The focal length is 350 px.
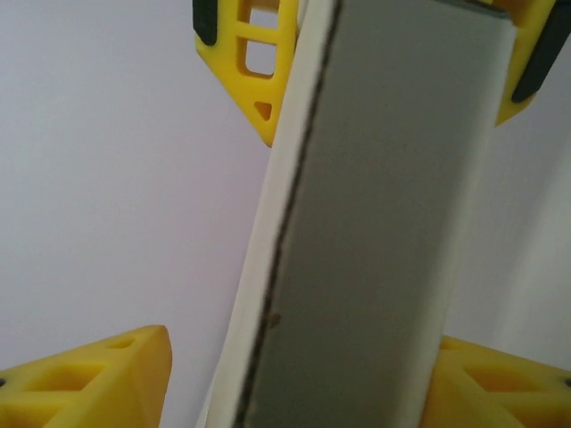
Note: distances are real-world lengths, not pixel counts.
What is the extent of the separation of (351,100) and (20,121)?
0.576m

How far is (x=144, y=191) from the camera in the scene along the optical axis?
55.1 centimetres

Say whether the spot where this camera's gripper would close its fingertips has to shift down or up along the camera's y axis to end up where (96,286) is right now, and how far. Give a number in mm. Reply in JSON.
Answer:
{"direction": "down", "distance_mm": 78}

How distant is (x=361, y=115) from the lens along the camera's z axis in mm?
65

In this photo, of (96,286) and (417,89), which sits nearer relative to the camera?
(417,89)

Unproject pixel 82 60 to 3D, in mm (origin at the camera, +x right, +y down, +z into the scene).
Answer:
(-290, -224, 504)

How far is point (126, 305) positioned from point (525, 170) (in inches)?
21.93

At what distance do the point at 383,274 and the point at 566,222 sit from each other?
158mm

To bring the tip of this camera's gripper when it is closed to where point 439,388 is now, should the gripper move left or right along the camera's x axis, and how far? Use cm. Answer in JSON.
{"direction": "right", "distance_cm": 2.9}

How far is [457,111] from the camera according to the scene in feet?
0.215

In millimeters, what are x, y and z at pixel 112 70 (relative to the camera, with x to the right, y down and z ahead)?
(-253, -214, 519)

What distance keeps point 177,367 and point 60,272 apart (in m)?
0.246

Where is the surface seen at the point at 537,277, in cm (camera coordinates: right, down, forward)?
(12.8, 3.2, 17.3)

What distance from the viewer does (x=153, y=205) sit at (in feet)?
1.831

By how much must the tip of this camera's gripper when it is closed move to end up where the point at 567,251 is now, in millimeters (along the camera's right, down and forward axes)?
(134, -17, 71)

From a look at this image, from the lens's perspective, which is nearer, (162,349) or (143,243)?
(162,349)

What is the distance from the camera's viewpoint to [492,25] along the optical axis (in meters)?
0.064

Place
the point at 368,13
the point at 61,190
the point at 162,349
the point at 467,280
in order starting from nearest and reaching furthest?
the point at 368,13, the point at 162,349, the point at 467,280, the point at 61,190

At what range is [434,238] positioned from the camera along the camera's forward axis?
0.217 feet

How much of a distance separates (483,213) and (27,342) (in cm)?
61.7

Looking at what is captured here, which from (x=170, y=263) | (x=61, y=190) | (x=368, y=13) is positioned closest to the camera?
(x=368, y=13)

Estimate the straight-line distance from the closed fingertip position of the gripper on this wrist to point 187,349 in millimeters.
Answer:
567

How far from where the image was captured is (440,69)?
65 mm

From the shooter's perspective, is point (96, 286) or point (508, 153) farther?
point (96, 286)

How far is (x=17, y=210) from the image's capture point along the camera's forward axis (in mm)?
494

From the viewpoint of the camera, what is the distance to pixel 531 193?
7.51 inches

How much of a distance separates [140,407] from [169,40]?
58.0cm
